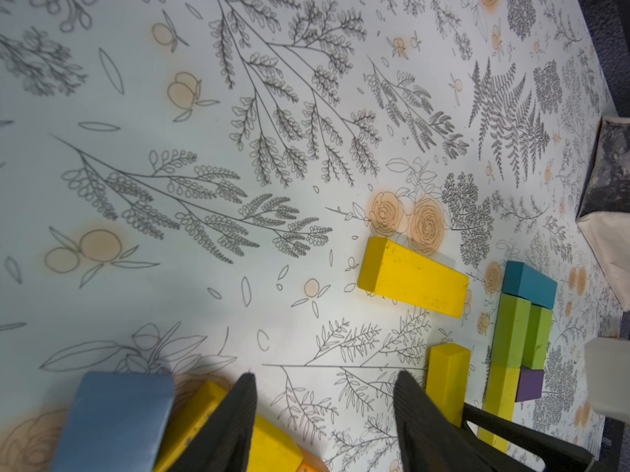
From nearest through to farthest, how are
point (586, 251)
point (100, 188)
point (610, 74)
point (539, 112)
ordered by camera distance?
point (100, 188)
point (539, 112)
point (586, 251)
point (610, 74)

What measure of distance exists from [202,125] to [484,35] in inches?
9.15

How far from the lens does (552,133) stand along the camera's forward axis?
0.29 m

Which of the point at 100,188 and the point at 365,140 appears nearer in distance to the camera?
the point at 100,188

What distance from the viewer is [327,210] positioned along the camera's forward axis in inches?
5.61

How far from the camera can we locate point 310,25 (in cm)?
13.1

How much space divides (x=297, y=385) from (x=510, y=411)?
0.749ft

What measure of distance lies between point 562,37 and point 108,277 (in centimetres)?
44.9

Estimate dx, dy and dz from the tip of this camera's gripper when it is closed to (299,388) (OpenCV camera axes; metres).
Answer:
(-0.010, 0.025, 0.046)

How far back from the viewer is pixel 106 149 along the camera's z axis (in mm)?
94

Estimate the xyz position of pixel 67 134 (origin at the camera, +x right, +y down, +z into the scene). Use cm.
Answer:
(-8.1, -3.1, 8.9)

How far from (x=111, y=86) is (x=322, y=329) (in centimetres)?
13.3

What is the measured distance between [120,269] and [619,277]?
0.66 m

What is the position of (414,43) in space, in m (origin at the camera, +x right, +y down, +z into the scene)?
(0.064, -0.115, 0.168)

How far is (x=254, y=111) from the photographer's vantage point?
4.71 inches

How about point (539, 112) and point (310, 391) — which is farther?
point (539, 112)

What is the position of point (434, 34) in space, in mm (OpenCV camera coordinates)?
(81, -128, 177)

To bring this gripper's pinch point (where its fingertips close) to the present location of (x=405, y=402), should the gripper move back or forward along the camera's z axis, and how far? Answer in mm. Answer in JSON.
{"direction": "back", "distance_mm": 17}

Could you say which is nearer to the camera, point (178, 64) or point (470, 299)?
point (178, 64)

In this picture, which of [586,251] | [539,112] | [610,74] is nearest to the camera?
[539,112]

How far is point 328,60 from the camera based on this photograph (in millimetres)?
137

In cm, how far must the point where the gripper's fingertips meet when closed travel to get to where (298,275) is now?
5.2

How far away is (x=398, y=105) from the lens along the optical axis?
16.5 centimetres

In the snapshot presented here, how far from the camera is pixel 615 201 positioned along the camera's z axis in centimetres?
33.2

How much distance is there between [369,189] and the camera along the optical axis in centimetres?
15.7

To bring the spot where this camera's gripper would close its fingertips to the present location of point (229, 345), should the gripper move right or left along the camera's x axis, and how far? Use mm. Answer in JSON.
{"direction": "left", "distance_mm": 41}

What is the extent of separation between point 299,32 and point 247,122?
0.05 meters
